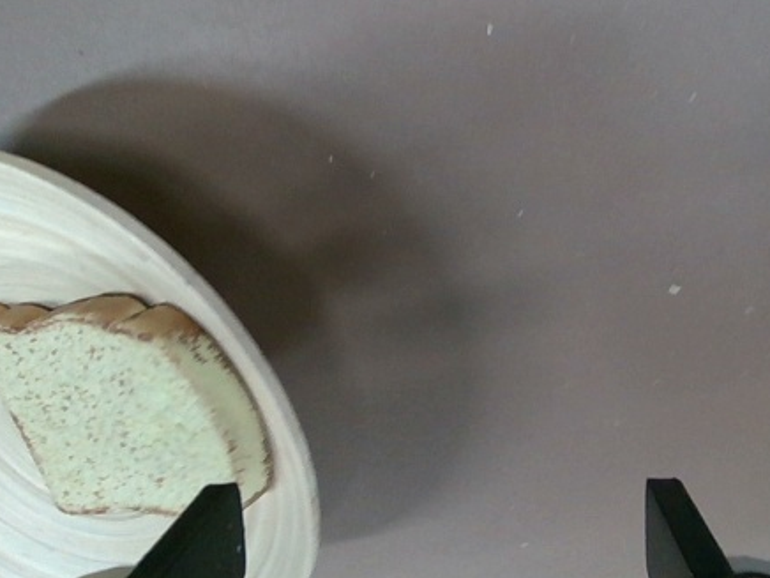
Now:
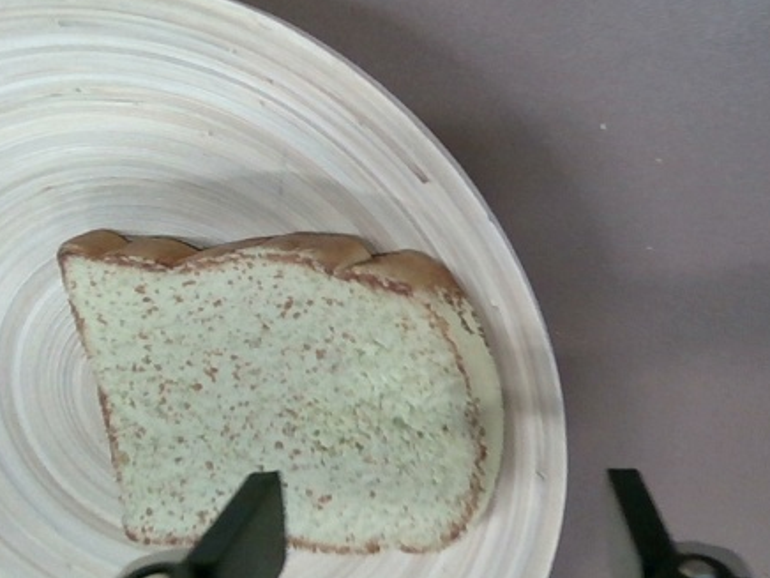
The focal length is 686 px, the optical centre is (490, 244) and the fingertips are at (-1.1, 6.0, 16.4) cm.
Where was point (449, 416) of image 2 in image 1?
[203, 421]
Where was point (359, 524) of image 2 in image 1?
[184, 496]
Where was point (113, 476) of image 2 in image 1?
[39, 470]
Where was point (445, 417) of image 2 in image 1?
[201, 422]
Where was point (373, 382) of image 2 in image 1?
[156, 400]
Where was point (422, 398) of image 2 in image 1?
[185, 410]
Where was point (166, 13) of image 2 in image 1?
out of view
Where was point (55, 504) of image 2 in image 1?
[22, 488]
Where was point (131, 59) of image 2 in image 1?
out of view
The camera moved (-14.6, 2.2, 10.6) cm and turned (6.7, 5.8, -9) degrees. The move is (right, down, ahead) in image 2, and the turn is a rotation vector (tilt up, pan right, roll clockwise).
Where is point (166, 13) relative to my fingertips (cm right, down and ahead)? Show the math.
In image 1: out of view, so can't triangulate
Estimated depth ~ 18.3 cm
Right of the camera = (x - centre x) * depth / focal length = (166 - 490) * 18.3 / 686 = -8.6 cm
Down from the camera = (y - centre y) * depth / focal length = (13 - 244) * 18.3 / 686 = -6.2 cm
From the fingertips = (right, down, depth) - fingertips = (-8.6, -6.2, 18.3) - (-1.1, 6.0, 16.4) = (-7.5, -12.2, 1.9) cm
Would the fingertips close on that exact spot? no
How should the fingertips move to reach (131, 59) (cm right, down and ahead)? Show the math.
In image 1: out of view, so can't triangulate
Estimated depth ~ 19.5 cm
Right of the camera = (x - centre x) * depth / focal length = (131 - 490) * 19.5 / 686 = -10.2 cm
Down from the camera = (y - centre y) * depth / focal length = (59 - 244) * 19.5 / 686 = -5.3 cm
From the fingertips = (right, down, depth) - fingertips = (-10.2, -5.3, 19.5) - (-1.1, 6.0, 16.4) = (-9.1, -11.3, 3.1) cm
Would the fingertips close on that exact spot? no
